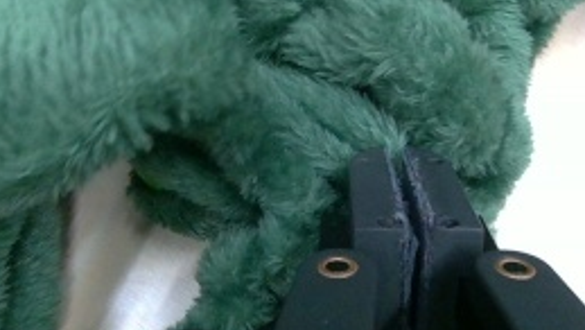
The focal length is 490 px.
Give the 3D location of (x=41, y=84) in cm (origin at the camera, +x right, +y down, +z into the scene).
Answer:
(-4.7, -1.5, 9.9)

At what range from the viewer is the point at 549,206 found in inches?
5.63

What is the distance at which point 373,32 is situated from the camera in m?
0.103

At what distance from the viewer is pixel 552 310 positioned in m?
0.060

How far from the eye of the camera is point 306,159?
10.8cm

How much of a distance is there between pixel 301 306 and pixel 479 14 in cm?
10.8

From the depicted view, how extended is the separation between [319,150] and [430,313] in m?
0.043

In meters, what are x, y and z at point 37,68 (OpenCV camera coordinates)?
(-0.048, -0.018, 0.098)

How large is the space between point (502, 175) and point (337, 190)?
44mm

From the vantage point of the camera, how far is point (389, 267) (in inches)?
3.12

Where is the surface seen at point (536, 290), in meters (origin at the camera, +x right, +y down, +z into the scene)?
(0.033, 0.017, 0.064)

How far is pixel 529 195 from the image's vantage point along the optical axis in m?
0.145

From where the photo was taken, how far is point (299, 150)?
108 millimetres

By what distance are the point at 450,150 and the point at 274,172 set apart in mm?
42

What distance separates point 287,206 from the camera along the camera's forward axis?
0.354 ft

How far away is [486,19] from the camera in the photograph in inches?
5.30
